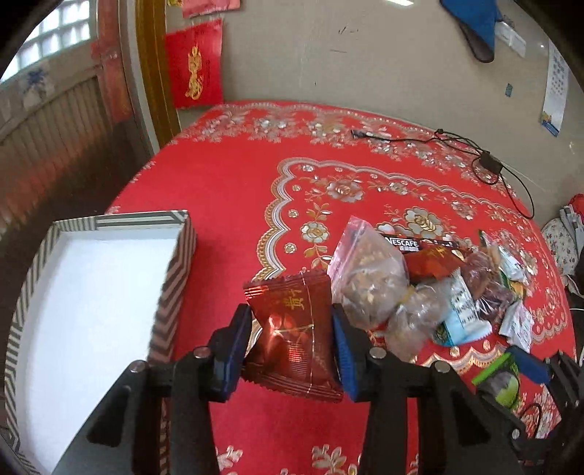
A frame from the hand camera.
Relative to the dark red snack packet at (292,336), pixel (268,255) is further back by 10.9 cm.
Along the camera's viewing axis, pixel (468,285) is 15.2 cm out.
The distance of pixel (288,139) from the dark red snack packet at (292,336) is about 33.0 cm.
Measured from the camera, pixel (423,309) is 13.1 cm away.
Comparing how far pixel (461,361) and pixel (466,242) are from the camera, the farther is pixel (466,242).
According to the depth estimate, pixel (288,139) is 33.5 cm from the camera.
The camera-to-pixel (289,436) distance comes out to 11.2 cm.
